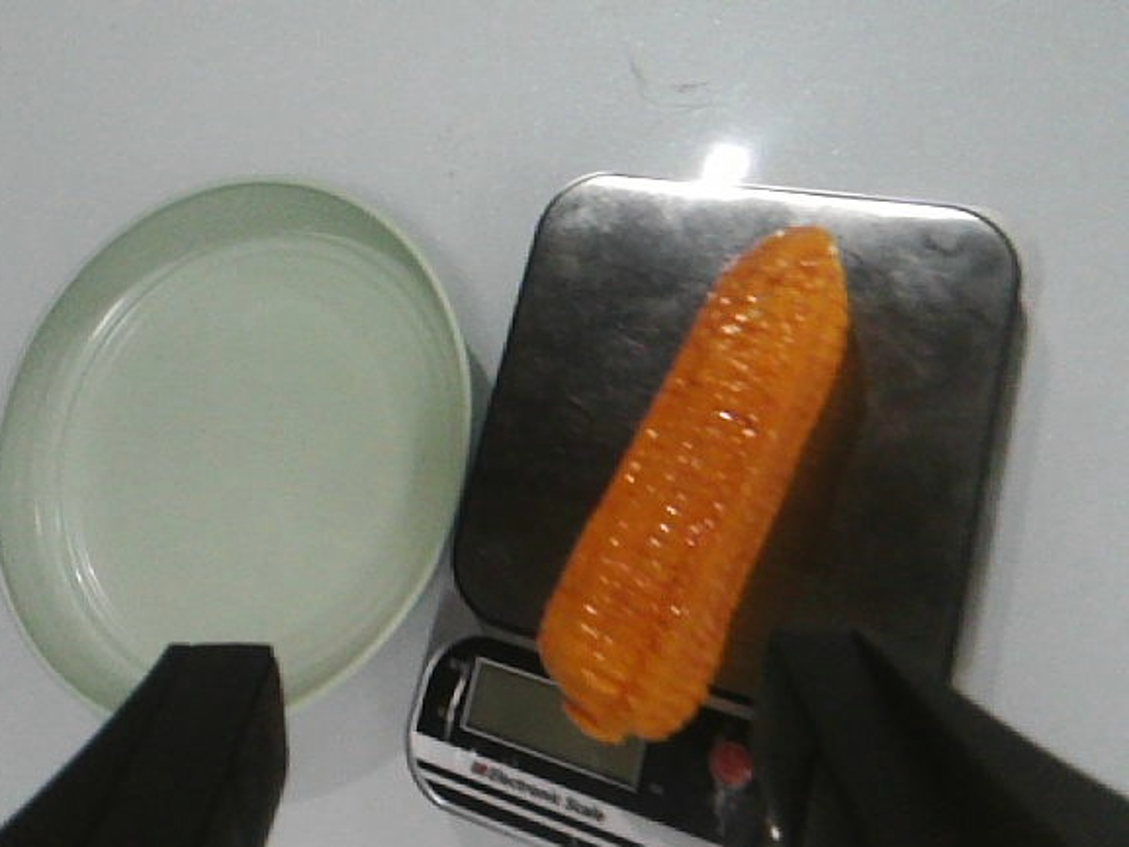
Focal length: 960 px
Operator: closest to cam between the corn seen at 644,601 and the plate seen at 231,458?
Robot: corn
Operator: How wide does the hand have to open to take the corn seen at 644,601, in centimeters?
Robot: 3.9
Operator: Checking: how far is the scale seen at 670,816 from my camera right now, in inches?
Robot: 10.4
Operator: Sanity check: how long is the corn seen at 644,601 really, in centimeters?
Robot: 13.5
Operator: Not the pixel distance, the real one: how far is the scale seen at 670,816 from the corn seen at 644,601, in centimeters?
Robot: 7.6
